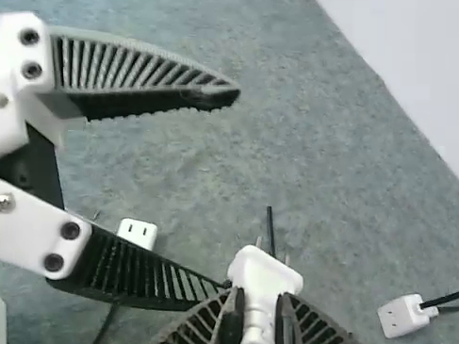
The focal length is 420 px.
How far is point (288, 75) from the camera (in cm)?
52.2
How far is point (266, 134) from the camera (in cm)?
47.1
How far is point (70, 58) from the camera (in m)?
0.14
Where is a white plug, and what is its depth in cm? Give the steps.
Location: (401, 315)
Endpoints: (401, 296), (414, 330)
Apparent span = sqrt((414 - 401)**2 + (330 - 296)**2) = 36 px
Actual span ~ 3.1 cm
Depth = focal length * actual span / apparent span = 420 * 3.1 / 36 = 36.2 cm
